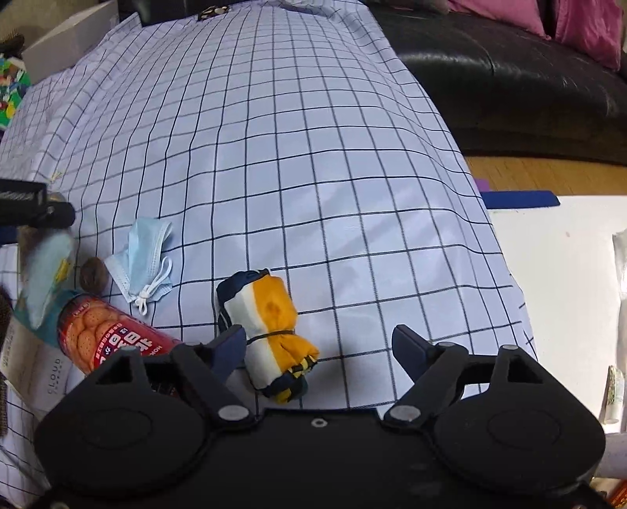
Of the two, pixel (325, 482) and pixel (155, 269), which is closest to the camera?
Should be pixel (325, 482).

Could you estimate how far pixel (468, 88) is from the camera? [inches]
Close to 19.4 inches.

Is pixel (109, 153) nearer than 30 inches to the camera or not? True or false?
true

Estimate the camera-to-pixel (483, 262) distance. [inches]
The camera is 10.0 inches from pixel (483, 262).

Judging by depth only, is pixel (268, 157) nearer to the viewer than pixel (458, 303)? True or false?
false

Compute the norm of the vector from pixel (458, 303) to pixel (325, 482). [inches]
roughly 8.0 inches

